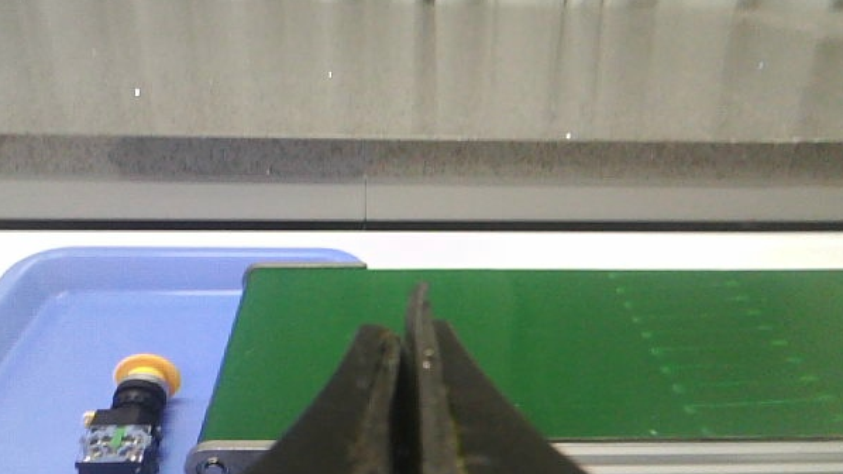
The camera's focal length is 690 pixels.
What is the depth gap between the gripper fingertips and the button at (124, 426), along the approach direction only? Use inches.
Something like 8.4 in.
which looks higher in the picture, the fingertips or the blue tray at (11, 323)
The blue tray at (11, 323) is higher in the picture.
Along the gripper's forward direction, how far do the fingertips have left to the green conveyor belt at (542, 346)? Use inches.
About 9.3 in, forward only.
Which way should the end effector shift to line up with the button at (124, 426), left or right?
Left, no doubt.
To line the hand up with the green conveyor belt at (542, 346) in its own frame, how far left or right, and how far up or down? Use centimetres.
Move the gripper 8.1 cm to the right and 13.2 cm down.
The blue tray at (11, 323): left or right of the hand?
Left, as far as I can tell.
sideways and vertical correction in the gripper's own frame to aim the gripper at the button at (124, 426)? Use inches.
To center the button at (124, 426) on the tool axis, the gripper moves 5.6 in to the left and 6.5 in down.
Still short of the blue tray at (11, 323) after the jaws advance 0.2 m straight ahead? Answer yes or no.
yes
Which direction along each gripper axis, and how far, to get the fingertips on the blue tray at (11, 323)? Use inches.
In the end effector's own frame, reaching the blue tray at (11, 323) takes a move of 10.2 in to the left, 6.5 in down and 12.7 in forward.
